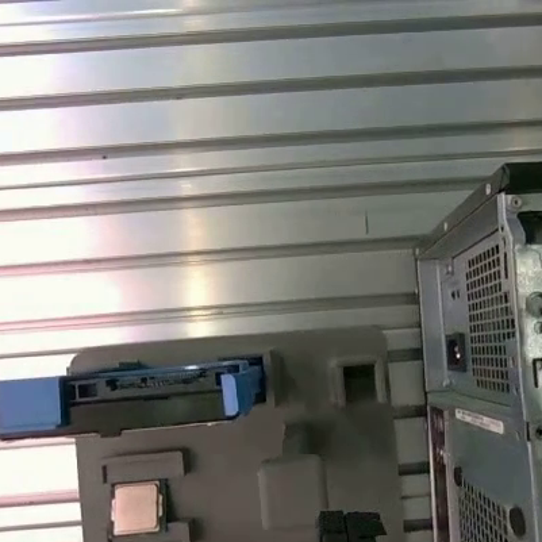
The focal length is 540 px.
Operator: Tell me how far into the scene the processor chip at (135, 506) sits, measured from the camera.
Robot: 35.5 cm
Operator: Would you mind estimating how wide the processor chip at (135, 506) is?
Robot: 3.3 cm
